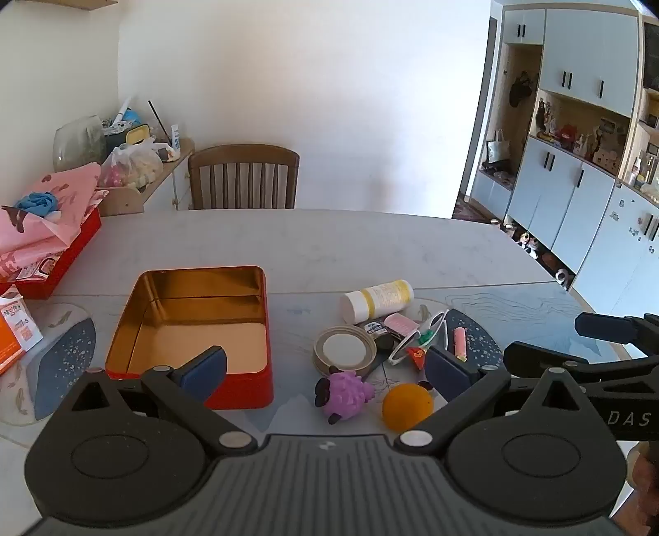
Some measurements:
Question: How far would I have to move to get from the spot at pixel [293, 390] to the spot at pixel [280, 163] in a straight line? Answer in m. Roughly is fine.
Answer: About 1.02 m.

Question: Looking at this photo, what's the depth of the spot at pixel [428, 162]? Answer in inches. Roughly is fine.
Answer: About 53 in.

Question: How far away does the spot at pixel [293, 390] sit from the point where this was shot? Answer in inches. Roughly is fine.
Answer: About 13 in.

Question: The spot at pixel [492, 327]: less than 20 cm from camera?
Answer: No.

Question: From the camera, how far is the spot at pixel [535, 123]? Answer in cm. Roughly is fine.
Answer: About 196 cm.

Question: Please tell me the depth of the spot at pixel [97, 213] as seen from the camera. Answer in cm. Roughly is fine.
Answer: About 57 cm.

